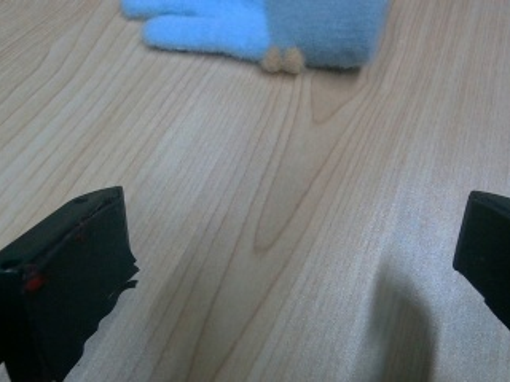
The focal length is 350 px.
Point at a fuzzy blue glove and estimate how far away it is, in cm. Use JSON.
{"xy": [289, 35], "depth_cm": 14.5}
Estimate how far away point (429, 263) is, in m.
0.112
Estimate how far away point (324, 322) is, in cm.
10.3
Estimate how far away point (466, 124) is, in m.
0.140
